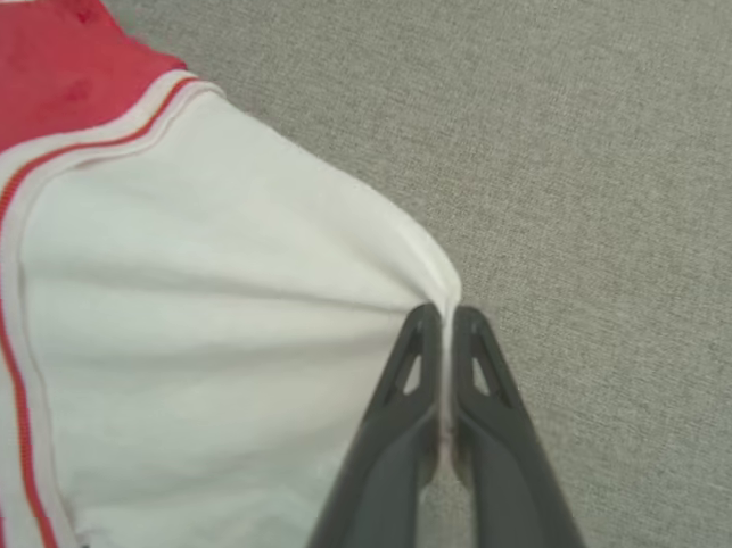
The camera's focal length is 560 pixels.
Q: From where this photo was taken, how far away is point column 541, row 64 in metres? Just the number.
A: 0.223
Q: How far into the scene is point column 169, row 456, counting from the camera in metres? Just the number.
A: 0.159
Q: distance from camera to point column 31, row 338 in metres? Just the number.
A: 0.165
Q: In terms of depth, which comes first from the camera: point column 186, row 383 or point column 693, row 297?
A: point column 186, row 383
